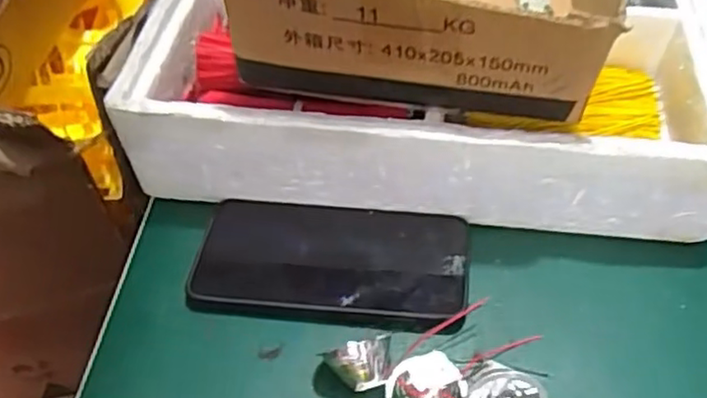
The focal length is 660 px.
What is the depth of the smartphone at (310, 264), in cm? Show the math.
Opposite edges: (197, 253), (467, 274)
Physical size across the line of sight ~ 16.9 cm
Apparent size = sqrt((467 - 197)**2 + (274 - 253)**2) = 271 px
Distance from the camera = focal length * physical size / apparent size = 660 * 16.9 / 271 = 41.2 cm
